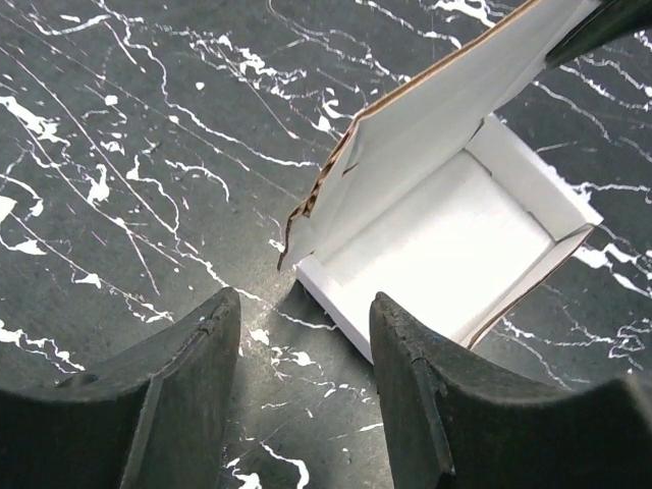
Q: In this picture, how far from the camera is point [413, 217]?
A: 0.234 metres
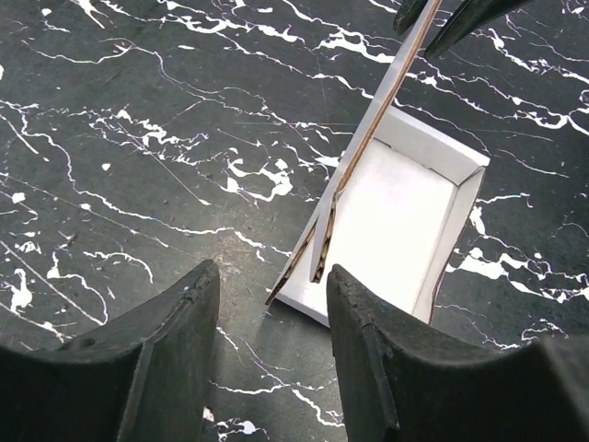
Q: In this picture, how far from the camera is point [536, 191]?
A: 0.278 metres
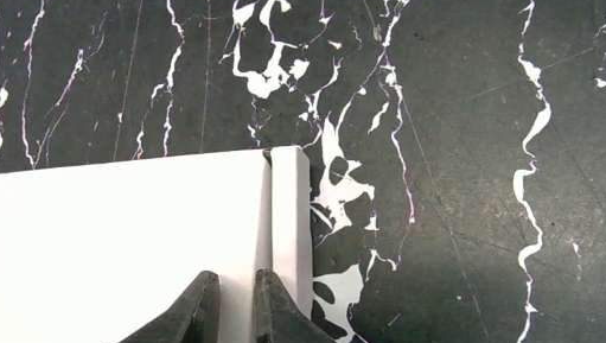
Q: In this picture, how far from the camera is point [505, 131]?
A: 0.171 metres
